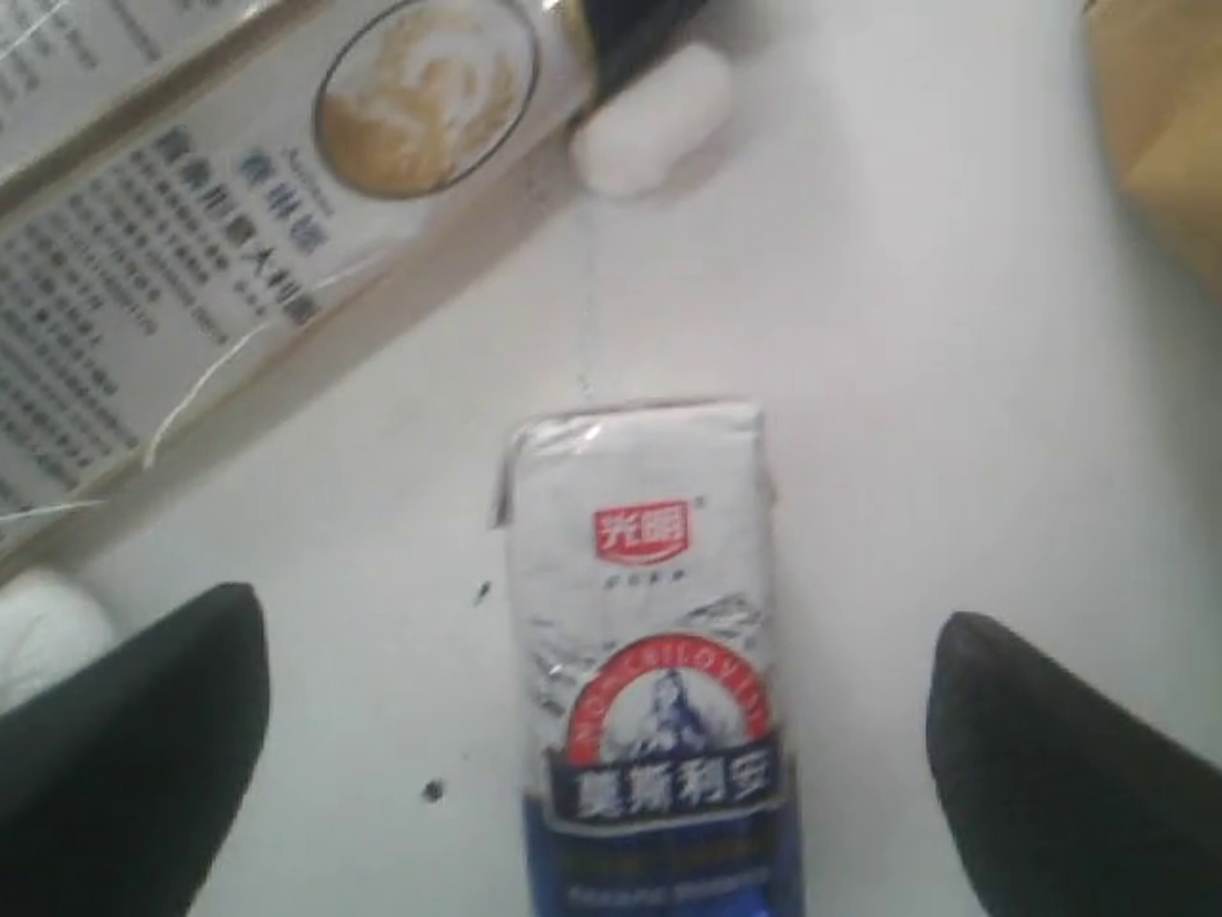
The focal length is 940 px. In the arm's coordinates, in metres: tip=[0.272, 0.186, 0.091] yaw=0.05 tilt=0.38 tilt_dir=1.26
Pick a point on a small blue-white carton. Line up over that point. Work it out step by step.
Small blue-white carton: at (650, 652)
Where the gripper would land: (571, 611)
Offset right in the picture ≈ 0.013 m
Offset up in the picture ≈ -0.007 m
Picture right, in the arm's axes = (cos(yaw), sin(yaw)) = (cos(0.05), sin(0.05)) = (0.999, 0.050)
Picture up, in the arm's axes = (-sin(yaw), cos(yaw)) = (-0.050, 0.999)
Move = offset right · picture right + offset up · picture up = 0.013 · (0.999, 0.050) + (-0.007) · (-0.050, 0.999) = (0.013, -0.006) m
New position = tip + move = (0.272, 0.186) + (0.013, -0.006) = (0.285, 0.180) m
Distance to move = √(0.013² + (-0.006)²) = 0.014 m
Lined up already (within 0.02 m)? 0.014 < 0.02, so yes
